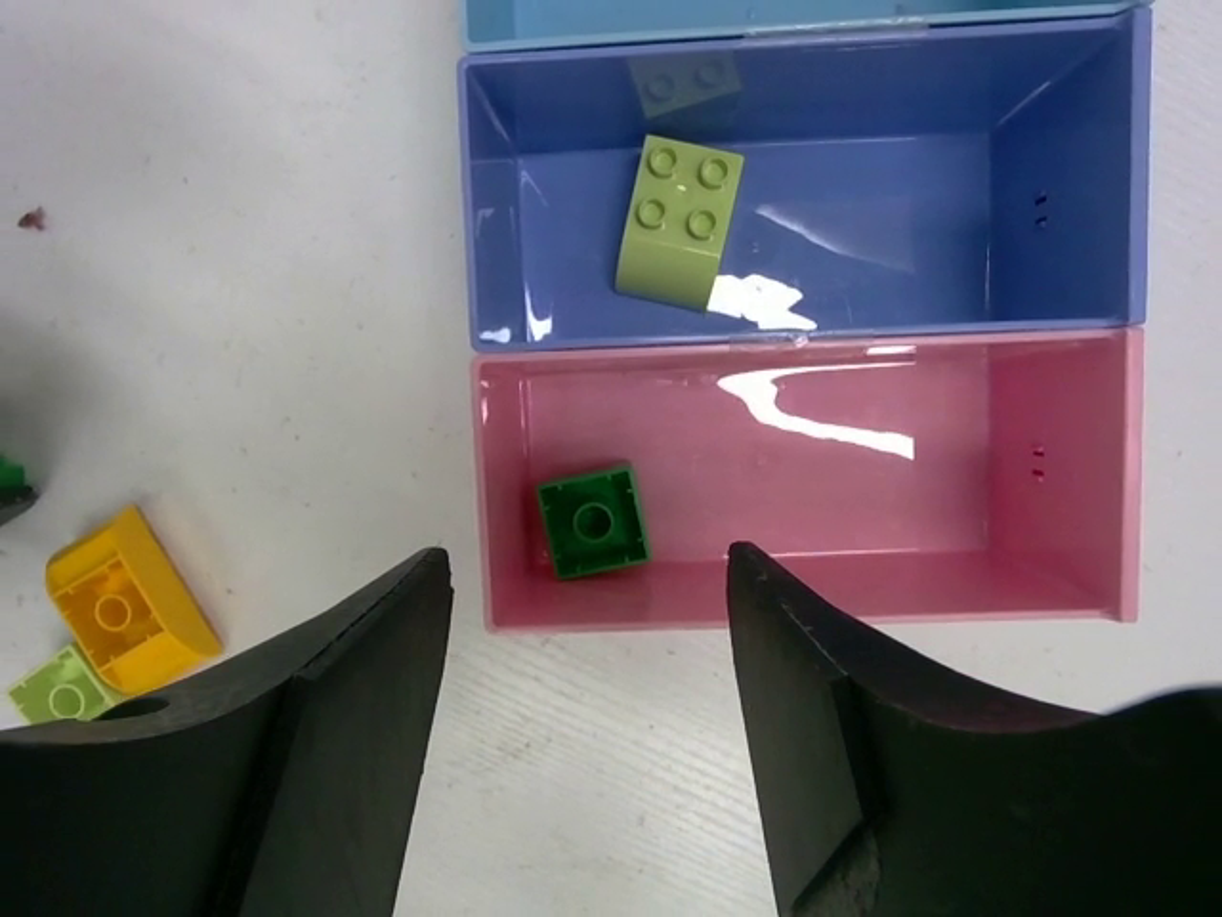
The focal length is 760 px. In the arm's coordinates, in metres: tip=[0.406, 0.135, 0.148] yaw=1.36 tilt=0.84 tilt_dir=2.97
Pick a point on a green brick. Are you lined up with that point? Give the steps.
Green brick: pixel (592, 511)
Spot straight below the gripper: (614, 514)
Offset right in the image: about -0.006 m
Offset up in the image: about 0.001 m
Image right, in the arm's axes = (cos(yaw), sin(yaw)) = (cos(1.36), sin(1.36)) = (0.209, 0.978)
Image up, in the arm's axes = (-sin(yaw), cos(yaw)) = (-0.978, 0.209)
Move = offset right * image right + offset up * image up = -0.006 * (0.209, 0.978) + 0.001 * (-0.978, 0.209) = (-0.002, -0.006) m
Goal = tip + move = (0.406, 0.135) + (-0.002, -0.006) = (0.404, 0.129) m
Length of the move = sqrt((-0.002)^2 + (-0.006)^2) = 0.006 m
Lined up (within 0.02 m)? 0.006 < 0.02, so yes
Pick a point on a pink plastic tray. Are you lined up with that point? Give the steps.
Pink plastic tray: pixel (936, 478)
Spot straight below the gripper: (614, 514)
Offset right in the image: about 0.110 m
Offset up in the image: about 0.009 m
Image right, in the arm's axes = (cos(yaw), sin(yaw)) = (cos(1.36), sin(1.36)) = (0.209, 0.978)
Image up, in the arm's axes = (-sin(yaw), cos(yaw)) = (-0.978, 0.209)
Move = offset right * image right + offset up * image up = 0.110 * (0.209, 0.978) + 0.009 * (-0.978, 0.209) = (0.014, 0.109) m
Goal = tip + move = (0.406, 0.135) + (0.014, 0.109) = (0.420, 0.244) m
Length of the move = sqrt(0.014^2 + 0.109^2) = 0.110 m
Lined up (within 0.02 m)? 0.110 >= 0.02, so no
